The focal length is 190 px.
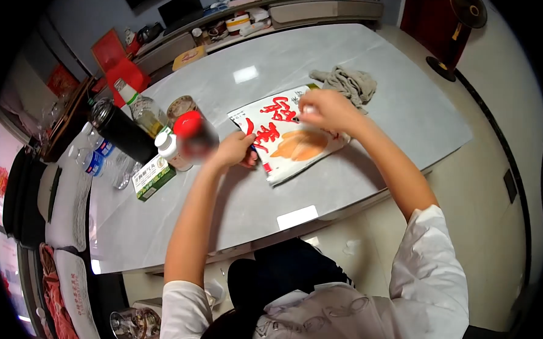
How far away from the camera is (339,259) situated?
0.698 metres

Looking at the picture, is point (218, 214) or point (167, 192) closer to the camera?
point (218, 214)

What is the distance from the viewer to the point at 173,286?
0.217m

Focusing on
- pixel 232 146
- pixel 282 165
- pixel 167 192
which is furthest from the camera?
pixel 167 192

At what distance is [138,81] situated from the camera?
121.7 centimetres

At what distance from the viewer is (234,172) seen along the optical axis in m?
0.397

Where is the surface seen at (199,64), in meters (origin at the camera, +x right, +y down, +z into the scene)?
(-0.284, -0.425, 0.624)

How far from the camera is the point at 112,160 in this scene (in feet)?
1.305

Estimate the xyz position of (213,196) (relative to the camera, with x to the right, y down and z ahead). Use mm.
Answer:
(-95, 44, 295)

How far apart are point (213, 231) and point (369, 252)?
0.659 meters

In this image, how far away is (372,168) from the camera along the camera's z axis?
353 millimetres

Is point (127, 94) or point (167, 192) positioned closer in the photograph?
point (127, 94)

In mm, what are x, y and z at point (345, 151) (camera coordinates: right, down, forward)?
(158, -41, 375)

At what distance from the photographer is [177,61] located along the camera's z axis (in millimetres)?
1166

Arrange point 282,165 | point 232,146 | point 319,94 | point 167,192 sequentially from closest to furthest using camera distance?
point 319,94 < point 232,146 < point 282,165 < point 167,192

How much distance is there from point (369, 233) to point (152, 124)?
88.5 cm

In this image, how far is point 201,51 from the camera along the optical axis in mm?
1141

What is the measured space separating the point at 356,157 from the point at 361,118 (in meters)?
0.125

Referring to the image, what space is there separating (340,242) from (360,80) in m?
0.636

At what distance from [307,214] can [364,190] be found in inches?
5.02

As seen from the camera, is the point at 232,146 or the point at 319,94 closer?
the point at 319,94

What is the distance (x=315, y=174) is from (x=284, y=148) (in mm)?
81

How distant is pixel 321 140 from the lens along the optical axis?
385 mm
